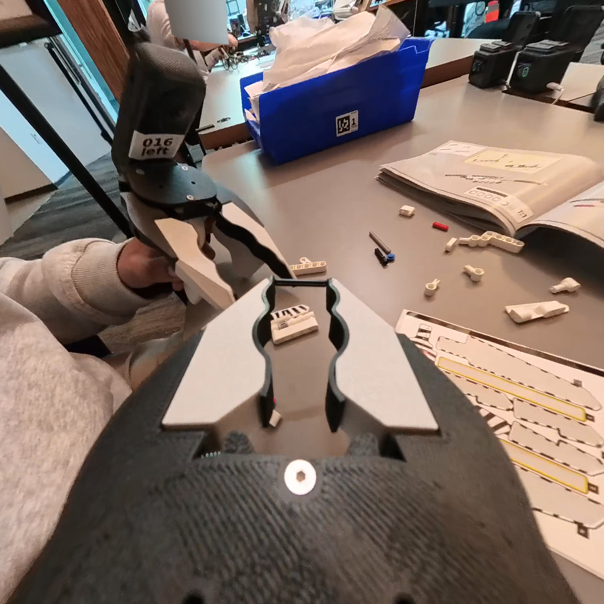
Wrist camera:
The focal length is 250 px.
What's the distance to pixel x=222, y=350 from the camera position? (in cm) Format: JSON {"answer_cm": 8.4}
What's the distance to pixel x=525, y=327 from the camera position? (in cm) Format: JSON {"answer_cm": 18.0}
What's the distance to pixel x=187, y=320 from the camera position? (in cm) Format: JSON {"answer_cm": 24.9}
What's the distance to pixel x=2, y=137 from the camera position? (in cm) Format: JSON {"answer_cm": 263.6}
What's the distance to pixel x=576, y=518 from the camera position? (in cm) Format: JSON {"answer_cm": 11.7}
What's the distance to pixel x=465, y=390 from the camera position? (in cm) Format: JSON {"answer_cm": 16.0}
